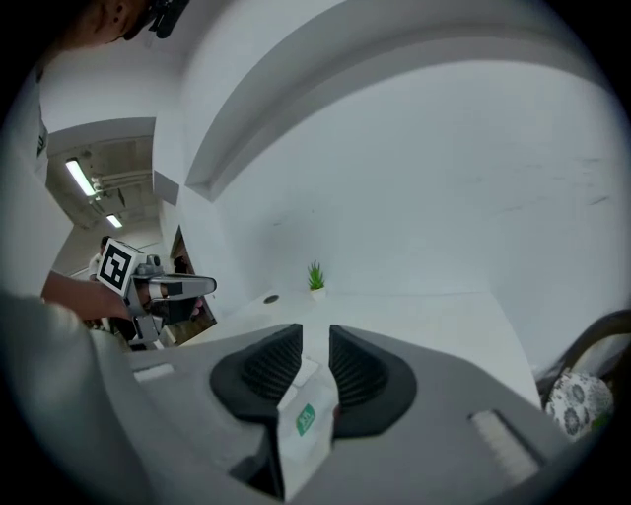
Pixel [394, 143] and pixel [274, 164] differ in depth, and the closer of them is pixel [394, 143].
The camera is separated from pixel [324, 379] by 8.3 in.
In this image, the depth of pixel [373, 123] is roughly 11.4 in.
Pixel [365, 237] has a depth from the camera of 15.6 in.
